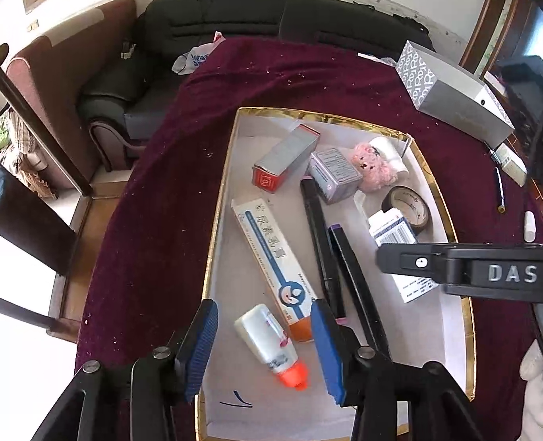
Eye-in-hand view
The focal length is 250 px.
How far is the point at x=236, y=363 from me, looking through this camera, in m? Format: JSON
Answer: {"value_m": 0.158}
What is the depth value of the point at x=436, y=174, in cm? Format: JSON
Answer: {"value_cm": 30.5}
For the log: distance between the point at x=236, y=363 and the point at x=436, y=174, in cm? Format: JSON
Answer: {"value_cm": 36.2}
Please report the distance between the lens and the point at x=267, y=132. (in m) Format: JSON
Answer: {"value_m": 0.277}
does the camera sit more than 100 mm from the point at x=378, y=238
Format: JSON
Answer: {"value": true}
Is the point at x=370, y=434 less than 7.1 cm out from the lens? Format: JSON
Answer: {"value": true}
